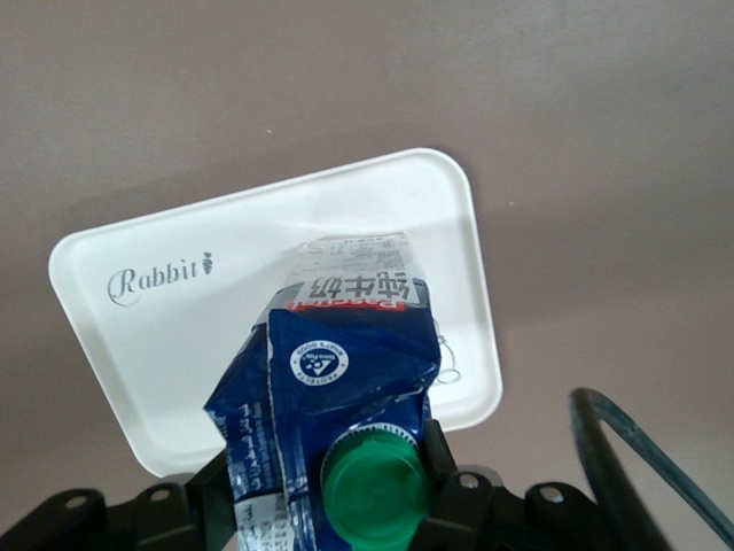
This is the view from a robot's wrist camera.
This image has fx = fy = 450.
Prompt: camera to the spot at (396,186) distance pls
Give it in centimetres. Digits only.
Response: 30.3

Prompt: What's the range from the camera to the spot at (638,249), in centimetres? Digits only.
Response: 32.0

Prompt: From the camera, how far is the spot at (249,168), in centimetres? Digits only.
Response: 30.5

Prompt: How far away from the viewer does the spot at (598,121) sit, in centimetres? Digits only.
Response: 29.4

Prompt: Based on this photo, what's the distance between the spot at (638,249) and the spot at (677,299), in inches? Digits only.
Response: 2.1

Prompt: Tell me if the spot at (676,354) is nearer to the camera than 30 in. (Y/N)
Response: Y

